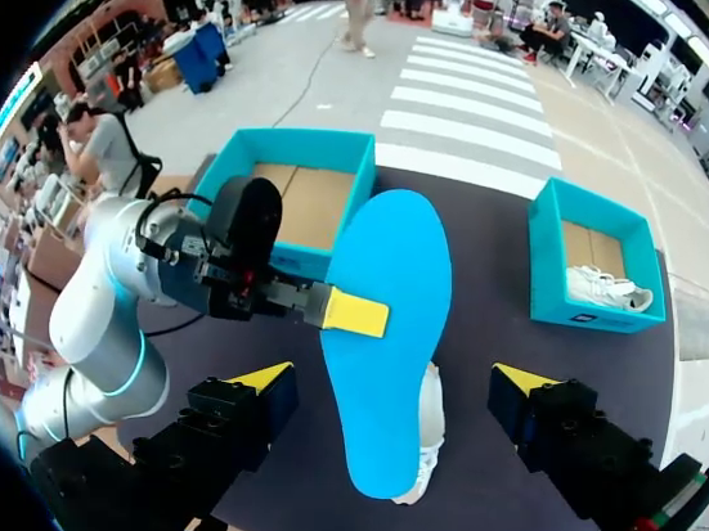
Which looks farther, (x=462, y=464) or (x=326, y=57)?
(x=326, y=57)

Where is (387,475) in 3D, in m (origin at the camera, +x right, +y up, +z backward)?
(0.020, -0.171, -0.172)

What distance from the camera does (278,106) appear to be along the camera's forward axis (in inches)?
80.99

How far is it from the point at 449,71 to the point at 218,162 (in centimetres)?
274.5

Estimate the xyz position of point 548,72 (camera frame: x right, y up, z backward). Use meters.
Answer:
(2.612, 2.826, -2.360)

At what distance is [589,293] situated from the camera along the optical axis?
1.357 feet

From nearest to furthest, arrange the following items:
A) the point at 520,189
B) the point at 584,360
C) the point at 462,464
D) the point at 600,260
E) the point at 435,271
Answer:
the point at 435,271 → the point at 462,464 → the point at 584,360 → the point at 600,260 → the point at 520,189

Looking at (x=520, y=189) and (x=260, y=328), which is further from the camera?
(x=520, y=189)

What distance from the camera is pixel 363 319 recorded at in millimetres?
166

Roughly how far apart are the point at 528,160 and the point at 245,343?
213.0 cm

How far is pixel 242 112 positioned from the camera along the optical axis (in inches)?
82.57

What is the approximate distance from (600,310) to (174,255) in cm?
61.9

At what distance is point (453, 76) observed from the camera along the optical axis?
2.138 meters

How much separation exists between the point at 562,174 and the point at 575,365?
189.1cm

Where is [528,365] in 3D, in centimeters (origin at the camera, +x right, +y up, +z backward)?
(35.3, -21.1, -44.9)

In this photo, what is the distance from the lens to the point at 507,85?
2.099m

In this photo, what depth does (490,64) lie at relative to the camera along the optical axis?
2302mm

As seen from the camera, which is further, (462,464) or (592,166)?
(592,166)

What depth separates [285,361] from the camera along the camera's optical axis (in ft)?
1.665

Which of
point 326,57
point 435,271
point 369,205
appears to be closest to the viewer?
point 435,271

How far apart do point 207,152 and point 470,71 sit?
8.985ft

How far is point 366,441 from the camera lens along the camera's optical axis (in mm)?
174

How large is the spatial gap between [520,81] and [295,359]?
3.469 metres
